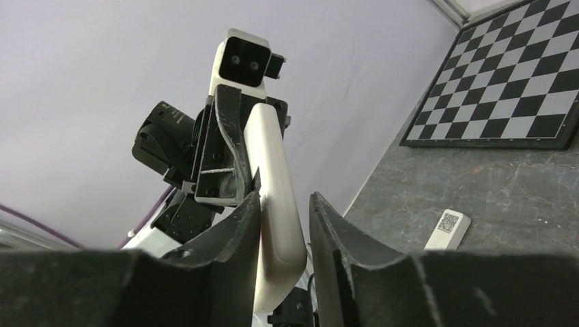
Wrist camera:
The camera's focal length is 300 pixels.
sideways move to the QR sticker (millimetres) = right: 242
forward TCP travel left to the QR sticker (millimetres) = 129
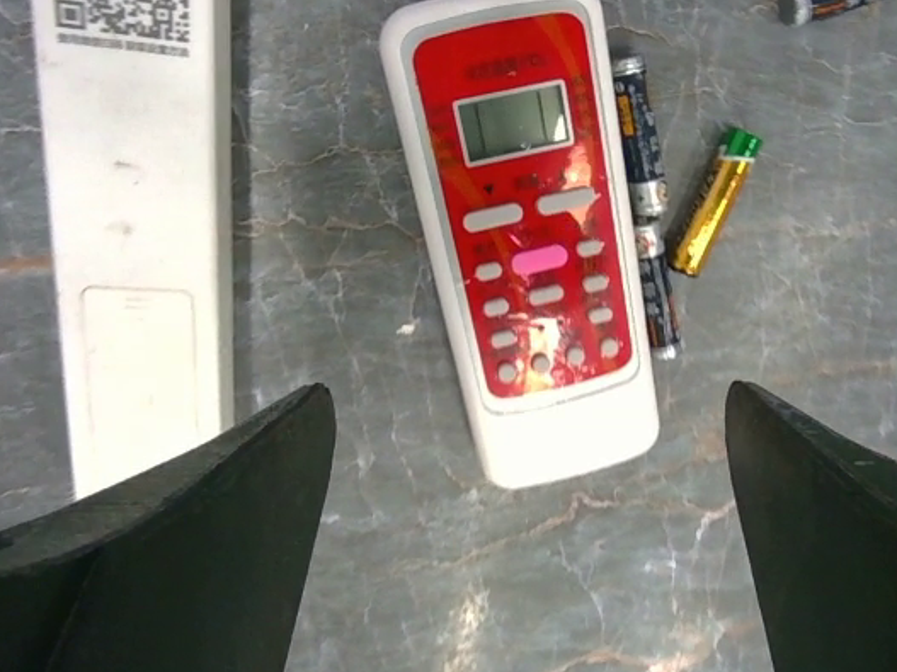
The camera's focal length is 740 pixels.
sideways move to the dark battery at 632,96 (millimetres) = right: 27
forward TCP travel left to the gold-and-green battery at 737,152 (millimetres) = 80
